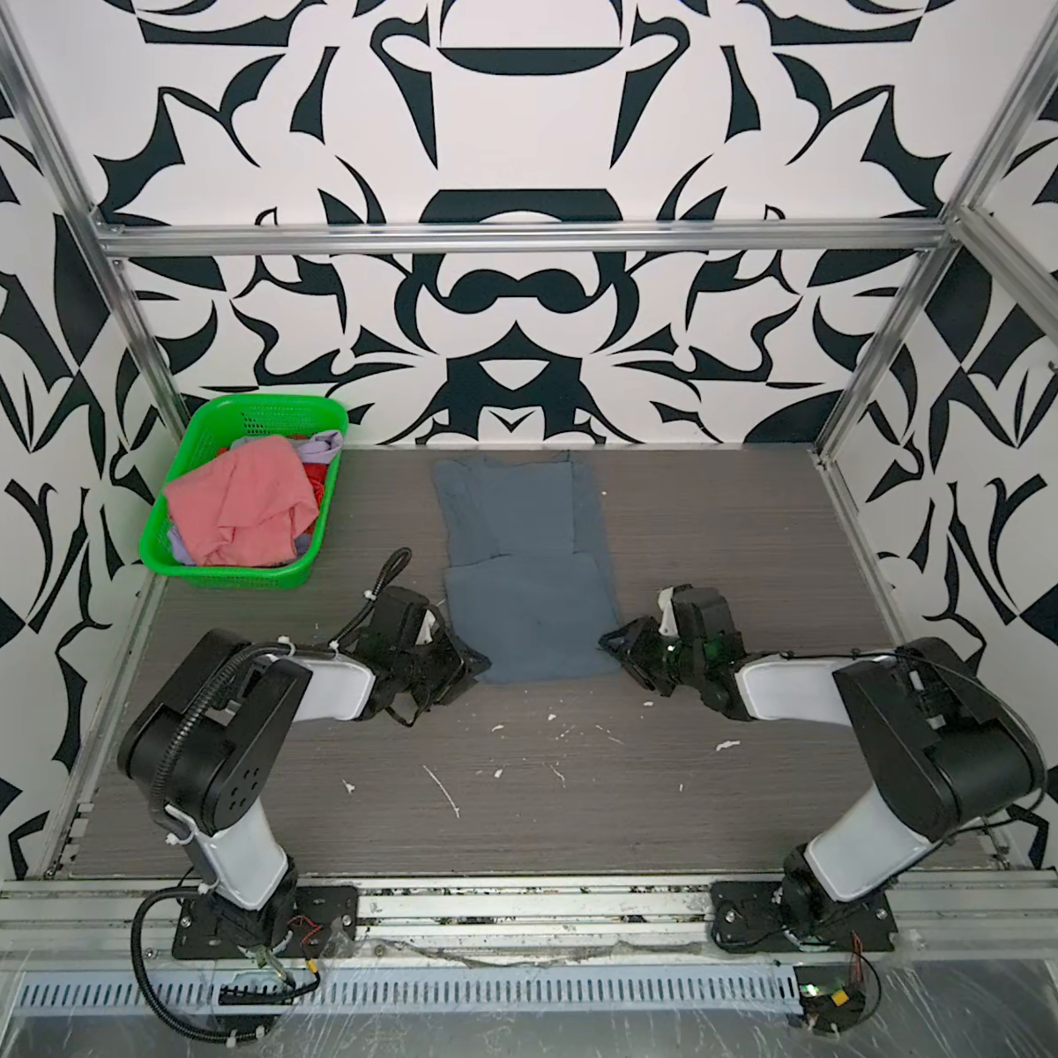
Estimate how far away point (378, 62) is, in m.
0.80
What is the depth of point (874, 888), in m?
0.61
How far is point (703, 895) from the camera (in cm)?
77.4
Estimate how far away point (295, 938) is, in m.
0.74
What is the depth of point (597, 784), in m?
0.86
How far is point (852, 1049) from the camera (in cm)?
68.2
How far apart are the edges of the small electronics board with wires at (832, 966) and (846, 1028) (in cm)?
5.6
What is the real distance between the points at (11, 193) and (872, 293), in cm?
119.8
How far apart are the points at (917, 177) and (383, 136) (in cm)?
71.8
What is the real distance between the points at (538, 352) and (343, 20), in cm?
52.9
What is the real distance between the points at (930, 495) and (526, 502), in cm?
61.4
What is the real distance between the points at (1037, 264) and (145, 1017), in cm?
131.9
